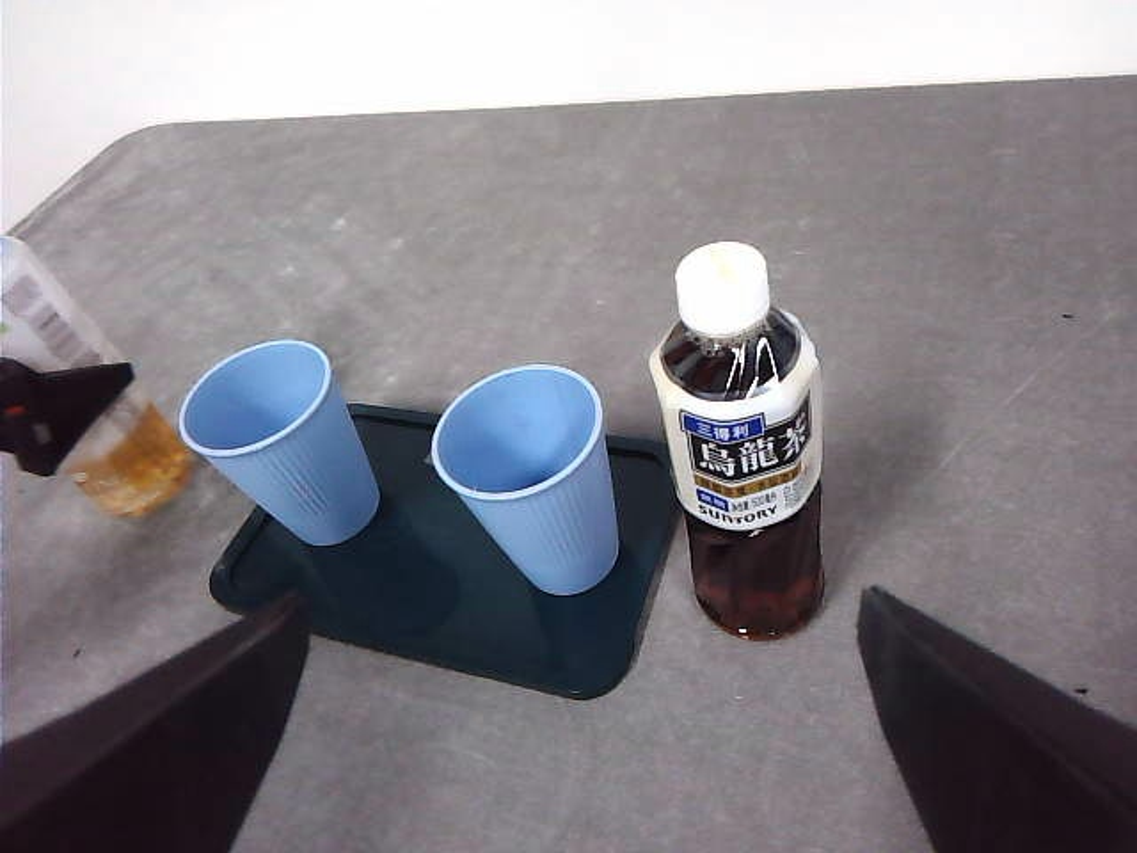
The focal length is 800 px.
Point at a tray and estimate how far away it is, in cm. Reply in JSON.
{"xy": [445, 622], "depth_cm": 43.4}
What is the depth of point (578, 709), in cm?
39.3
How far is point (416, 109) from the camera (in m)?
0.85
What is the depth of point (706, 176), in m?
0.67
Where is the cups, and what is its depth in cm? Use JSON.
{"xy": [281, 438], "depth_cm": 40.6}
